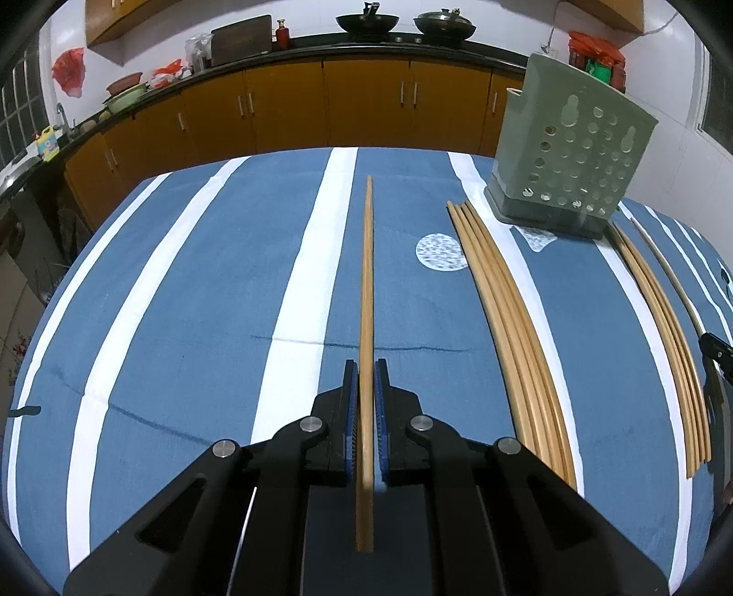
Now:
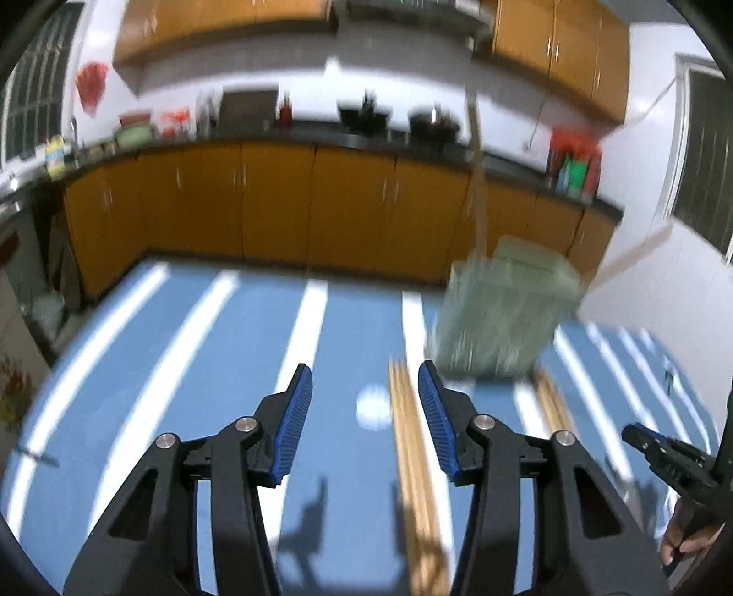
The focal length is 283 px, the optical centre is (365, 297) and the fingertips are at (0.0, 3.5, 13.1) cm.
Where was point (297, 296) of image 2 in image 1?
[321, 157]
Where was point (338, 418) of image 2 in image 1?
[398, 273]
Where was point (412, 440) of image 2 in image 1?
[499, 287]
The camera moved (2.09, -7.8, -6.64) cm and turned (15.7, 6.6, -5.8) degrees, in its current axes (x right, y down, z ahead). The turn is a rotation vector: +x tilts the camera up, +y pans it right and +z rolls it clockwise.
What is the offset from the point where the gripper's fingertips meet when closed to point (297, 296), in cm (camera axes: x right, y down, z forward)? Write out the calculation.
In image 1: (321, 157)
Lens distortion: too large to triangulate
Depth: about 37.2 cm
Right of the camera: about -9.2 cm
Down from the camera: about -0.2 cm
From the fingertips = (right, down, depth) - fingertips = (-9.2, -0.2, 37.2) - (0.0, 3.5, 13.1) = (-9.2, -3.7, 24.1) cm
If I closed now, would that point be between the fingertips? no
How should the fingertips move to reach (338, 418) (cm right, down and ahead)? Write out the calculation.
In image 1: (398, 273)
Lens distortion: too large to triangulate
Depth: about 24.1 cm
Right of the camera: about -2.4 cm
Down from the camera: about 11.0 cm
From the fingertips = (right, down, depth) - fingertips = (-2.4, 11.0, 24.1) - (0.0, 3.5, 13.1) = (-2.4, 7.5, 11.0) cm
If I closed now, would that point be between the fingertips? no
